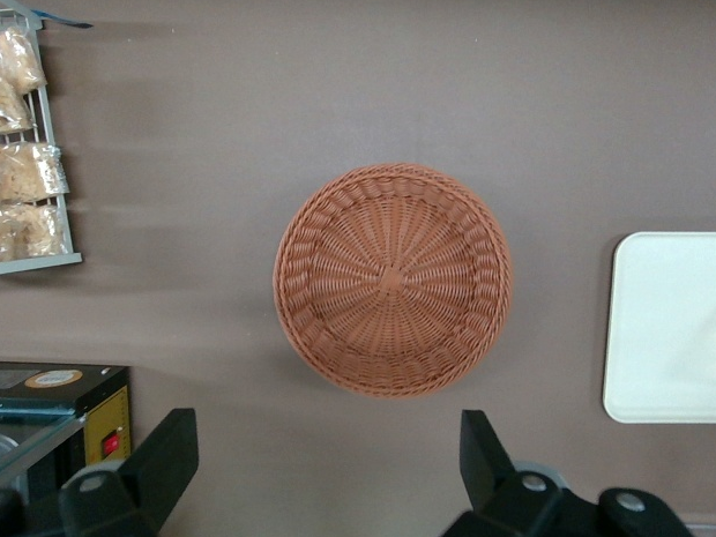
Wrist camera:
Query: What is the distance between the camera and pixel (267, 393) in centimetres?
Result: 63.0 centimeters.
Query: What is the distance between the camera and pixel (662, 306) in centimetres?
Result: 59.3 centimeters.
Query: Going by depth from the camera, is pixel (561, 40) the nearer one relative to pixel (248, 516)?
Result: Yes.
Query: I want to know how far pixel (358, 308) is from the camera. I need it in centimetres.
Result: 59.7 centimeters.
Query: How far back from the lens is pixel (467, 131) in centimetres?
Result: 57.6 centimeters.
